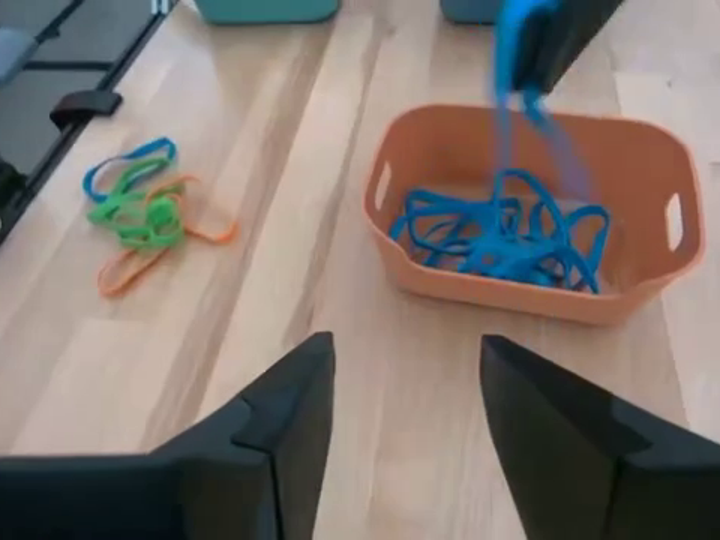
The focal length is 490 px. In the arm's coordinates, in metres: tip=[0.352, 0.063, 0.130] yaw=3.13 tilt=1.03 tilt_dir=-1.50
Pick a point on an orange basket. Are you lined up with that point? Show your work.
Orange basket: pixel (437, 152)
Where the gripper would land, going straight down: (426, 500)
Gap right in the image ≈ 0.022 m
Gap up in the image ≈ 0.187 m
Image right, in the arm's axes = (cos(yaw), sin(yaw)) = (cos(3.13), sin(3.13)) = (-1.000, 0.012)
Image up, in the arm's axes = (-sin(yaw), cos(yaw)) = (-0.012, -1.000)
Move = gap right × image right + gap up × image up = 0.022 × (-1.000, 0.012) + 0.187 × (-0.012, -1.000) = (-0.024, -0.187) m
Goal = tip + move = (0.352, 0.063) + (-0.024, -0.187) = (0.328, -0.124) m
Length of the move = √((-0.024)² + (-0.187)²) = 0.189 m
Lined up (within 0.02 m)? 0.189 ≥ 0.02, so no
